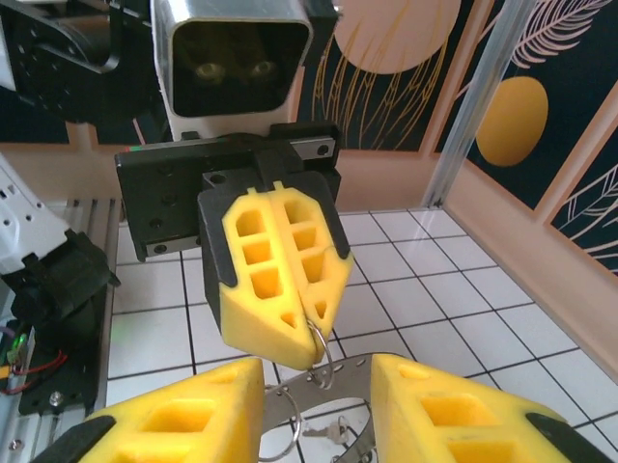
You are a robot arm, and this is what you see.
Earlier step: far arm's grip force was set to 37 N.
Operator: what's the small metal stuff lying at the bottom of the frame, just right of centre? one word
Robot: Keys
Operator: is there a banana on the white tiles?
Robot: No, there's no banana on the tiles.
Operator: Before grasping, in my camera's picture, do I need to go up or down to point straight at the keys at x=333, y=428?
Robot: down
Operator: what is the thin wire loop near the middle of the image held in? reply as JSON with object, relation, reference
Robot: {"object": "thin wire loop", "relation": "in", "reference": "yellow gripper fingers"}
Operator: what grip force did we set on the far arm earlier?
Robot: The far arm's grip force was set to 37 N.
